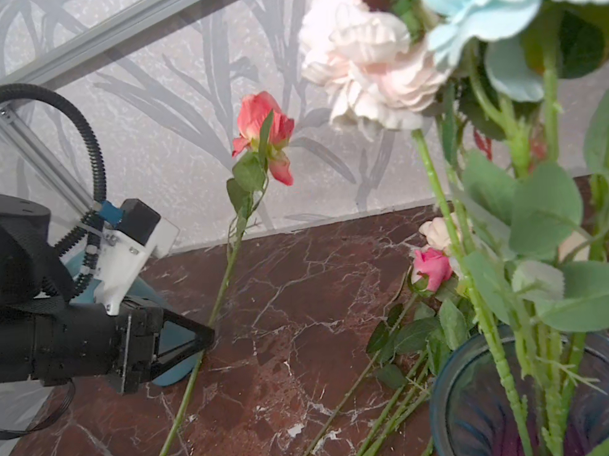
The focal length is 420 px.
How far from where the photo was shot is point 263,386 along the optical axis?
556mm

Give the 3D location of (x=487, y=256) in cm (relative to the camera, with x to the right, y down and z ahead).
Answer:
(7.8, 1.2, 17.3)

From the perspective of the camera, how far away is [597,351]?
7.65 inches

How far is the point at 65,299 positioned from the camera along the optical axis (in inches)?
12.86

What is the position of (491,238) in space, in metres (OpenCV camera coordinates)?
(0.072, 0.004, 0.156)

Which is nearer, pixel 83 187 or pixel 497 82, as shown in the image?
pixel 497 82

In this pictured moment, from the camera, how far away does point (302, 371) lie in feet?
1.79

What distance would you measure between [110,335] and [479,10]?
0.33 metres

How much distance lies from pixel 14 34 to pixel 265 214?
49.0cm

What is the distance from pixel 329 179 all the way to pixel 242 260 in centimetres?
22.0

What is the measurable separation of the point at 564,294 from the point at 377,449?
1.077ft

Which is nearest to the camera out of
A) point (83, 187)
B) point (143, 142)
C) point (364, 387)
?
point (364, 387)

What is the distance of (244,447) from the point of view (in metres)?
0.50

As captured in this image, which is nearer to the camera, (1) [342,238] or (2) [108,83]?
(1) [342,238]

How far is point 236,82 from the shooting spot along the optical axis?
2.290ft

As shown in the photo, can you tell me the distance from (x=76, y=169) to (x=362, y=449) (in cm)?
79.9

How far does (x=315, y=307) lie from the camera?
2.051ft

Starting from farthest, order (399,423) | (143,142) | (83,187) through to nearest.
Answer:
1. (83,187)
2. (143,142)
3. (399,423)

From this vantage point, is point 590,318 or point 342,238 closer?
point 590,318

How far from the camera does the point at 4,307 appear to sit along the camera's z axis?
298 millimetres

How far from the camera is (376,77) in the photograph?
0.555 feet

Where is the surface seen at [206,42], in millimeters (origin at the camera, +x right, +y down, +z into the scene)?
(-145, -255, 671)

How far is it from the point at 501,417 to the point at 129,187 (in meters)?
0.85
